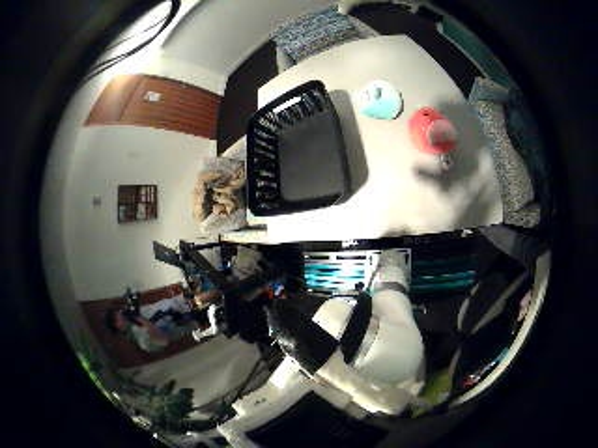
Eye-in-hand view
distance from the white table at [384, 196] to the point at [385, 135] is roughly 0.18 meters
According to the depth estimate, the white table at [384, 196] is 0.34 meters from the camera.
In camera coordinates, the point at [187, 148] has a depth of 1.94 meters.
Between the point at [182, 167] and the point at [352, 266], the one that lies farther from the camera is the point at [182, 167].
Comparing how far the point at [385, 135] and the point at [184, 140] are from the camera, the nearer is the point at [385, 135].
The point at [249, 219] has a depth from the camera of 1.17 meters.
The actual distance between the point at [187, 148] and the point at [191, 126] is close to 0.51 meters.
